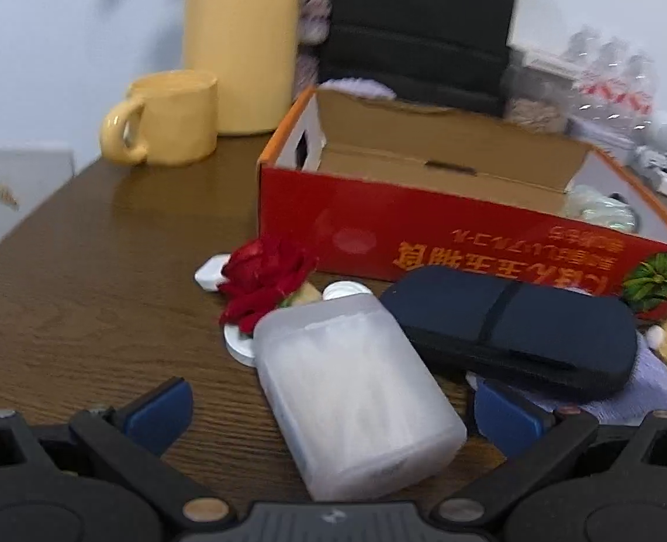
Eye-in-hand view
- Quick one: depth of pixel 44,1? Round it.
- 62 cm
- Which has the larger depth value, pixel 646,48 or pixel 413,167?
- pixel 646,48
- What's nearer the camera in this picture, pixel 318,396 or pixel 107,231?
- pixel 318,396
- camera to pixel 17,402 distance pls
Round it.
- 17 cm
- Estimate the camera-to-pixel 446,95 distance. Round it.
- 58 cm
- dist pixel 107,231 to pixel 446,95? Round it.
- 49 cm
